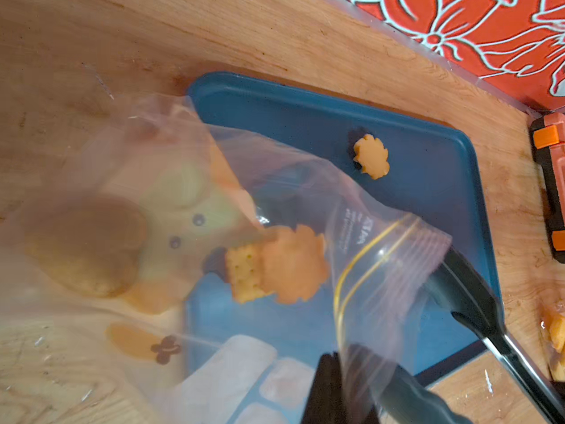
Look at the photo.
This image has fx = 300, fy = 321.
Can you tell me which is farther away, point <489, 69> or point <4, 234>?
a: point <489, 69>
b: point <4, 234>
a: point <489, 69>
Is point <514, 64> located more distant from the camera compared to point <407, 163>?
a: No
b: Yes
b: Yes
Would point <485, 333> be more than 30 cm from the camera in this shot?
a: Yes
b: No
b: No
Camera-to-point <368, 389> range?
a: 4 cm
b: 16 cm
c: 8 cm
c: 8 cm
